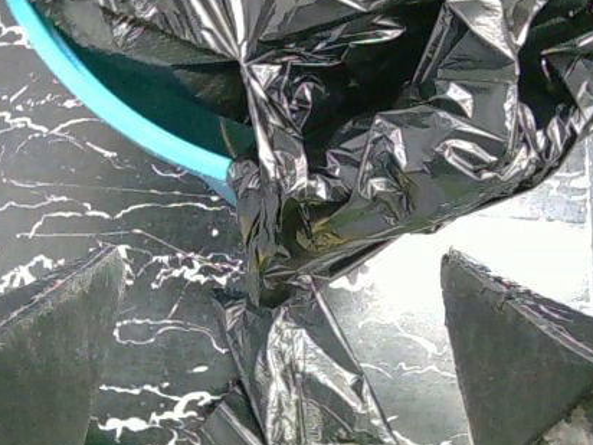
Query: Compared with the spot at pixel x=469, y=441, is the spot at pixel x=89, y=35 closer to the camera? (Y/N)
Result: Y
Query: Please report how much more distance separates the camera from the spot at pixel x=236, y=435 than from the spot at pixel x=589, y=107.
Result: 9.1 inches
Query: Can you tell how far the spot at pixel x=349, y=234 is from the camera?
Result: 6.7 inches
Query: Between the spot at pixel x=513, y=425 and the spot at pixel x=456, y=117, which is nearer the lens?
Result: The spot at pixel x=513, y=425
